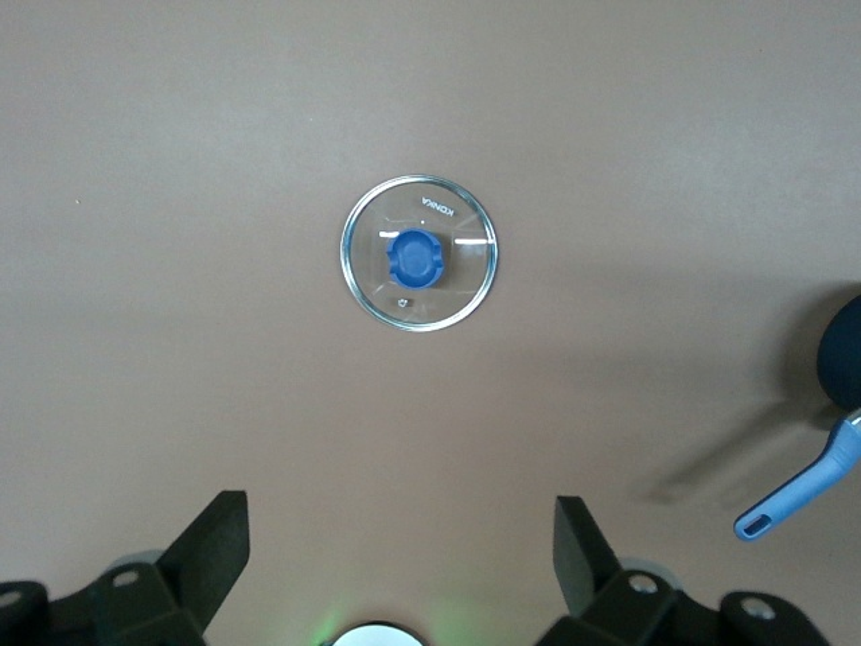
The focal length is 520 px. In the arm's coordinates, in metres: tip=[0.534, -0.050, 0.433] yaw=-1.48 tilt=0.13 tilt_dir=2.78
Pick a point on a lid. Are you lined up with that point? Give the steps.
Lid: pixel (420, 252)
Spot straight below the gripper: (447, 305)
Gap right in the picture ≈ -0.024 m
Gap up in the picture ≈ 0.063 m
Picture right, in the arm's axes = (cos(yaw), sin(yaw)) = (cos(-1.48), sin(-1.48)) = (0.091, -0.996)
Picture up, in the arm's axes = (-sin(yaw), cos(yaw)) = (0.996, 0.091)
Move = gap right × picture right + gap up × picture up = -0.024 × (0.091, -0.996) + 0.063 × (0.996, 0.091) = (0.061, 0.030) m
Goal = tip + move = (0.534, -0.050) + (0.061, 0.030) = (0.595, -0.020) m
Distance to move = √(0.061² + 0.030²) = 0.068 m
Lined up (within 0.02 m)? 0.068 ≥ 0.02, so no
